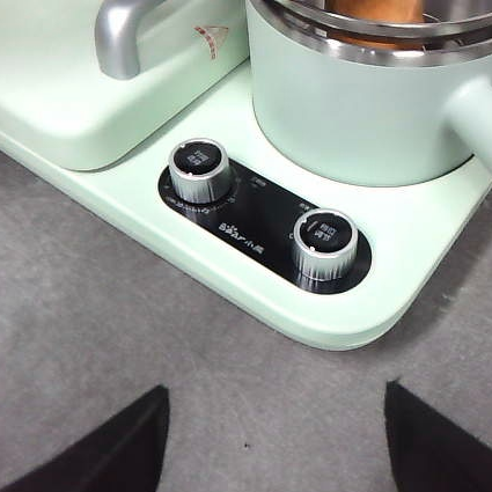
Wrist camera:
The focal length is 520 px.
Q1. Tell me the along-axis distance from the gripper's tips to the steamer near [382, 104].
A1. 164 millimetres.

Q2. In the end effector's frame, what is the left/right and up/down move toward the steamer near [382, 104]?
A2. 52 millimetres right and 58 millimetres up.

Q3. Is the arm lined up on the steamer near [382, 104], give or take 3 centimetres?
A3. No.

